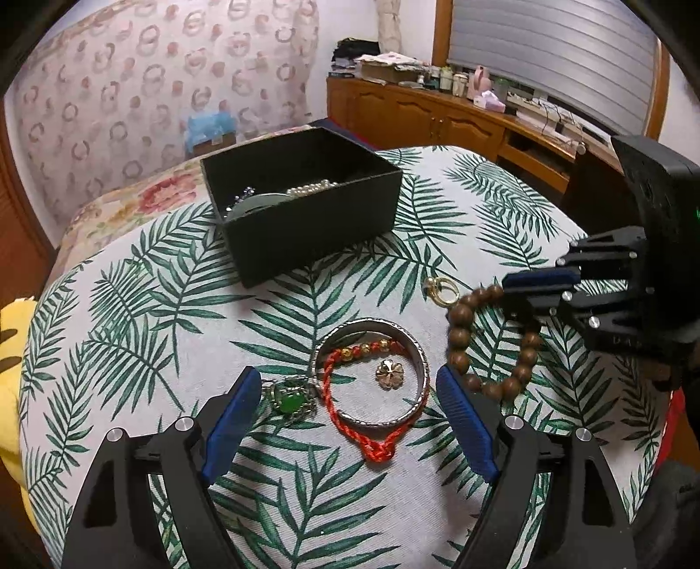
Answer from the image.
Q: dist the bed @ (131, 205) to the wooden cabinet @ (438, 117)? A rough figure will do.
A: 152 cm
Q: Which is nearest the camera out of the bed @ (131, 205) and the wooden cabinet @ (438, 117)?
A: the bed
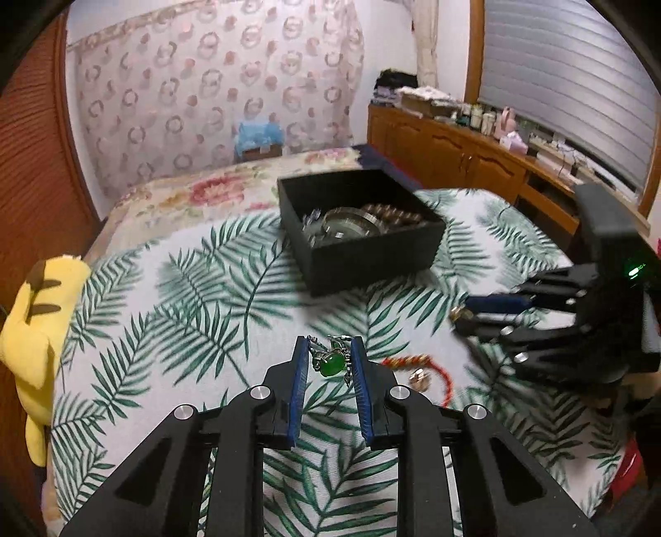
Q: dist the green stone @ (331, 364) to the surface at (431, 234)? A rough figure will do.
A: 15 cm
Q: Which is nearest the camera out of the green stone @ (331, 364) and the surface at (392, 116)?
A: the green stone @ (331, 364)
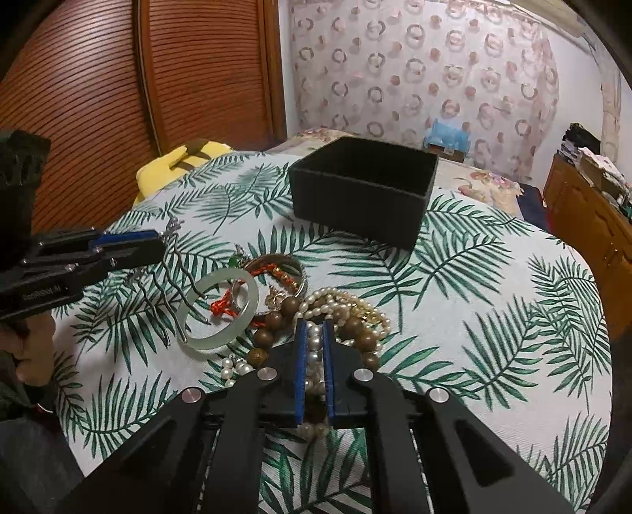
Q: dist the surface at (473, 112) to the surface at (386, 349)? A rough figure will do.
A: 208 cm
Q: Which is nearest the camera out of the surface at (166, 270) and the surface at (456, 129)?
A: the surface at (166, 270)
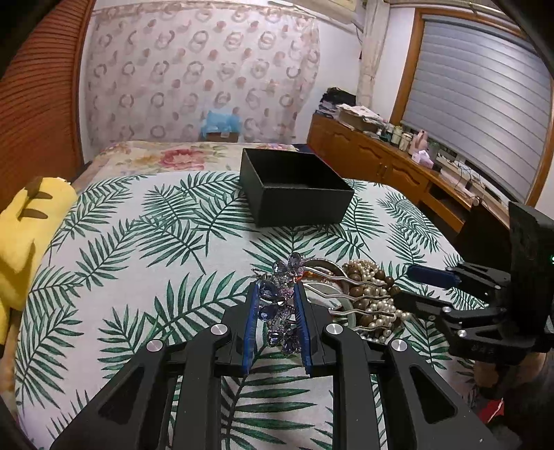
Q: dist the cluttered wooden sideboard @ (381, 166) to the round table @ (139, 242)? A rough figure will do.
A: 160 cm
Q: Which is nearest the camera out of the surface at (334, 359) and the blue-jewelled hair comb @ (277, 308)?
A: the surface at (334, 359)
